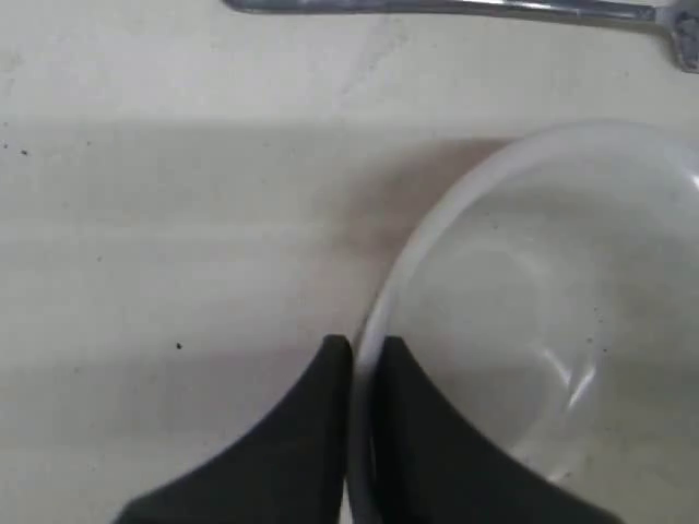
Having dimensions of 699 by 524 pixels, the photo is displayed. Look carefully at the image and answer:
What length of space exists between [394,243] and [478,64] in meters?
0.06

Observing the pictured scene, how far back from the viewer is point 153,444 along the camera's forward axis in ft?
0.55

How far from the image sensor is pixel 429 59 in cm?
16.0

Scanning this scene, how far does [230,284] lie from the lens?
0.16m

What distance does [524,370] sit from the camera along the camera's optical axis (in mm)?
164

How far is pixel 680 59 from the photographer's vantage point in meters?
0.18

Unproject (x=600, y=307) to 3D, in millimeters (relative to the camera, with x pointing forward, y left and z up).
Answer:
(160, -74, -19)

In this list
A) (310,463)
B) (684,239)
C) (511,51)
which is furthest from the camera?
(511,51)

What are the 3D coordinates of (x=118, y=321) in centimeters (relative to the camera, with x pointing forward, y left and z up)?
(15.8, 6.7, -2.3)

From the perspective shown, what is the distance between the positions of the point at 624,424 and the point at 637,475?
14 millimetres

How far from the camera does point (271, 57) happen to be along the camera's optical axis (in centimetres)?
15.1

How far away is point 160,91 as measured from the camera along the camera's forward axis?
0.15 meters

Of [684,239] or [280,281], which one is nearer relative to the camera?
[684,239]

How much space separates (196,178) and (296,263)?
0.04 metres

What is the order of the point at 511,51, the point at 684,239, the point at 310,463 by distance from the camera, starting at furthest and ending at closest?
1. the point at 511,51
2. the point at 684,239
3. the point at 310,463

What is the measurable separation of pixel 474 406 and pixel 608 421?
0.128 feet

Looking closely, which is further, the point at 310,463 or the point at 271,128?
the point at 271,128

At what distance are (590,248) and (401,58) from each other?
7.7 cm

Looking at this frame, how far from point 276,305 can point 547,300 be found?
82mm

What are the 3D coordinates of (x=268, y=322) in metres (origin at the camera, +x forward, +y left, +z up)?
(0.167, 0.025, -0.025)

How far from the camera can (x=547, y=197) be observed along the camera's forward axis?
0.14 metres

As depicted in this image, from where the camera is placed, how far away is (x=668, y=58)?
0.575ft

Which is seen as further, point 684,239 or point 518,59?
point 518,59
